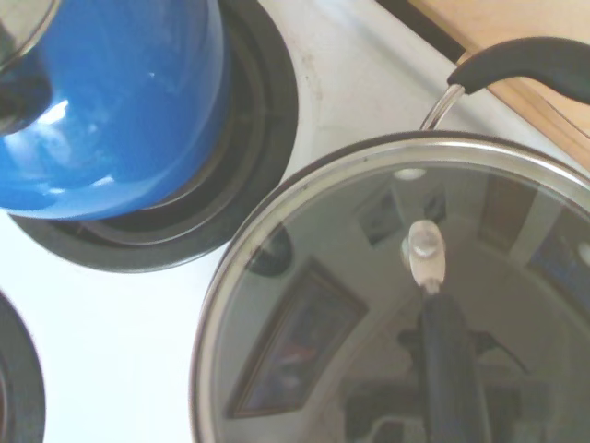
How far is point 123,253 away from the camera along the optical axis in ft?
1.05

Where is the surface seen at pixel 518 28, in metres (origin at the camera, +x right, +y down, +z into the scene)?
(0.125, -0.113, 0.322)

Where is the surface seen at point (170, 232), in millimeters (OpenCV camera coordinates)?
(-77, 4, 321)

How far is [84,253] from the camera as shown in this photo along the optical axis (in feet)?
1.06

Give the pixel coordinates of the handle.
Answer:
(447, 359)

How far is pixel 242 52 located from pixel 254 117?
39 mm

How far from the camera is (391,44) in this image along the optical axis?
33.3 centimetres

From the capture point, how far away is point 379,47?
33.3 cm

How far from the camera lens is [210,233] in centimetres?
32.0

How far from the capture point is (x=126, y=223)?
1.054 ft

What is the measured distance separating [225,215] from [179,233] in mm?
29

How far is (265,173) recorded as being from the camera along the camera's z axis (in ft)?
1.06

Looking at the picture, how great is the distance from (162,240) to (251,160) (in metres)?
0.07

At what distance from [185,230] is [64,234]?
7.1 centimetres

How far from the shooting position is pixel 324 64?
33.4 centimetres
